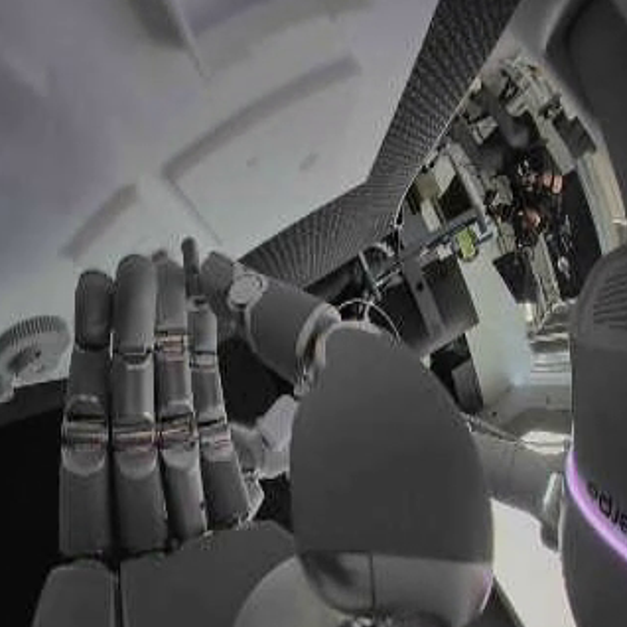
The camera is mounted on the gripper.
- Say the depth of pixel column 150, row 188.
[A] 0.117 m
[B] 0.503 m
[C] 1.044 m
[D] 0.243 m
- A
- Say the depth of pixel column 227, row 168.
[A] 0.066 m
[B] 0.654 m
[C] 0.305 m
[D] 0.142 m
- D
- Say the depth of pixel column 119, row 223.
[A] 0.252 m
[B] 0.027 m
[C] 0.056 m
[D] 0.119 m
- D
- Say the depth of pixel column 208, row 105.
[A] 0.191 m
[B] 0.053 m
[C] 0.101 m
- C
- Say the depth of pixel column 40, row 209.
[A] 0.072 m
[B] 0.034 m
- A
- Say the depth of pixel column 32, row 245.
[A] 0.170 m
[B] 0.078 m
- B
